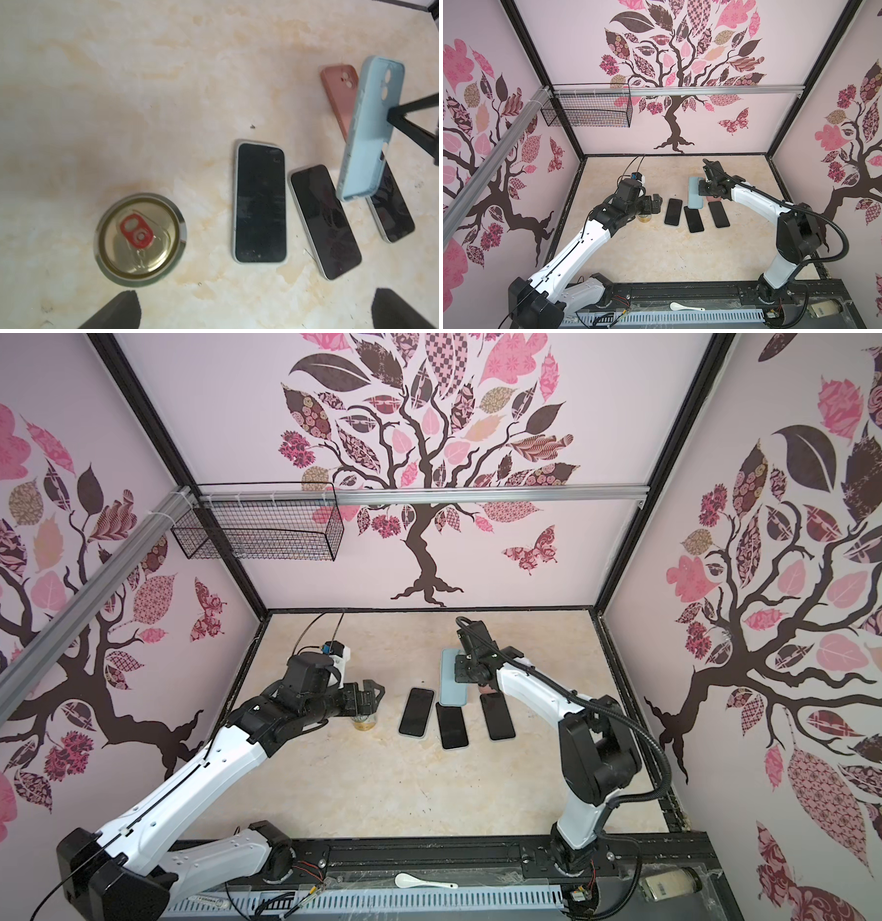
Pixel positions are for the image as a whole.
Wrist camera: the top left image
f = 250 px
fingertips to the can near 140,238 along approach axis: 7 centimetres
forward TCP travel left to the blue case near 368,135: 20 centimetres
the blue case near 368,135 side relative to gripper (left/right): right
